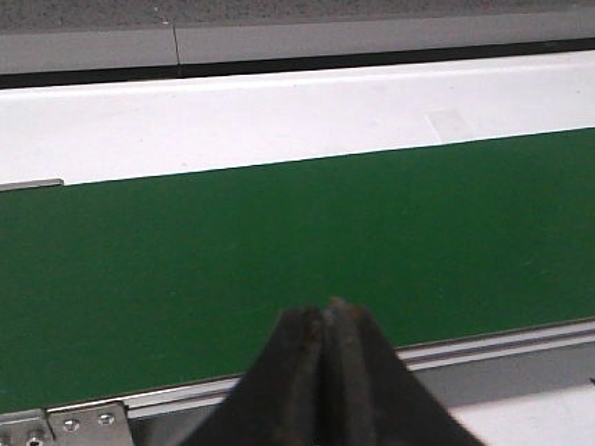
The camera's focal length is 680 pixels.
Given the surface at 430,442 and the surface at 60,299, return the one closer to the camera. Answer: The nearer one is the surface at 430,442.
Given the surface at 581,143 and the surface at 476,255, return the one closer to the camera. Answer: The nearer one is the surface at 476,255.
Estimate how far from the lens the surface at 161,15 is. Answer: 0.567 m or so.
